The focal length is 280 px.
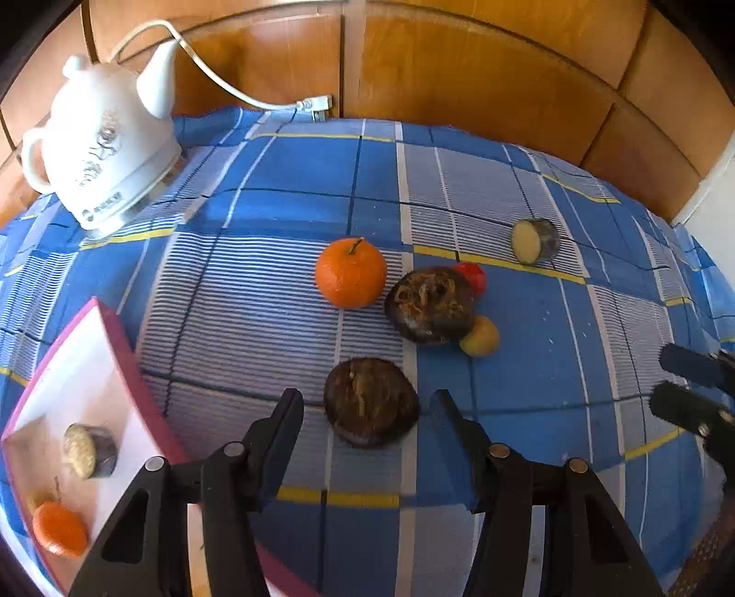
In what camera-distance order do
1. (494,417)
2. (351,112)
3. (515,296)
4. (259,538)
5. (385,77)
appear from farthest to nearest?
(351,112)
(385,77)
(515,296)
(494,417)
(259,538)

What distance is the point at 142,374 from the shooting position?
13.1 cm

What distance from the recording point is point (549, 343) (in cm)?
16.8

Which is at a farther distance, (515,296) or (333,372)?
(515,296)

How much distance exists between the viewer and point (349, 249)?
0.469ft

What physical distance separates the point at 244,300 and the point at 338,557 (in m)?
0.153

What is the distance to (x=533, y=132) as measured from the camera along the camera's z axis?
0.288 meters

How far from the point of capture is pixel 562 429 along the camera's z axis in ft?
0.459

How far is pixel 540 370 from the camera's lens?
0.519 feet

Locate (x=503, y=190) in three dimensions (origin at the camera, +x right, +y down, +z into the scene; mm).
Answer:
(139, -131, 238)

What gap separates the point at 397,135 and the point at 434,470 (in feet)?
1.028

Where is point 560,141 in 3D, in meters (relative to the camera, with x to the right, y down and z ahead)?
(0.297, -0.272, 0.287)

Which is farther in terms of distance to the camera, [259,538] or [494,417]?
[494,417]

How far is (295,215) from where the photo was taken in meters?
0.194

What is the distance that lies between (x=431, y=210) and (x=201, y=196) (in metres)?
0.199

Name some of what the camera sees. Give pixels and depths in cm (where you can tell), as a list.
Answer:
- yellow fruit (480, 336): 14.7 cm
- pink-edged white box (92, 391)
- dark brown fruit (371, 402): 11.9 cm
- white electric kettle (104, 147)
- red fruit (473, 277)

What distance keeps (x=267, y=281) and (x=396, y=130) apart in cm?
24.0

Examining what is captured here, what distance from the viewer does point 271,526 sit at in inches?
4.17
